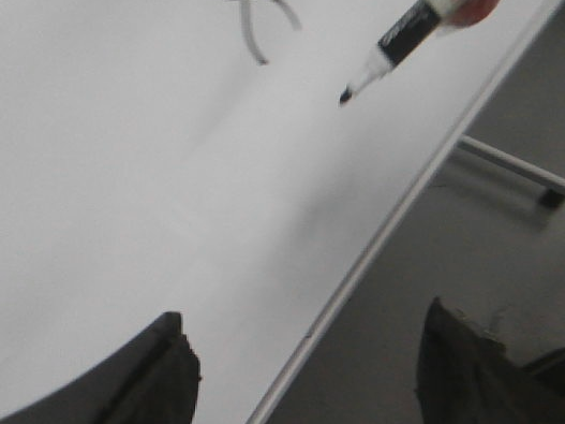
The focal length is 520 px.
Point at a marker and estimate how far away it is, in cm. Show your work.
Location: (392, 49)
Opposite edges: (387, 32), (408, 54)
Size in the image = √((408 - 387)² + (54 - 32)²) = 30 px
Real size ≈ 1.4 cm
Distance = focal length × real size / size in the image = 520 × 1.4 / 30 = 24.3 cm
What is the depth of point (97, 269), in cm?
32.8
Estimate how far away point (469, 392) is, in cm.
9.1
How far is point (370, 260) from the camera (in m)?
0.481
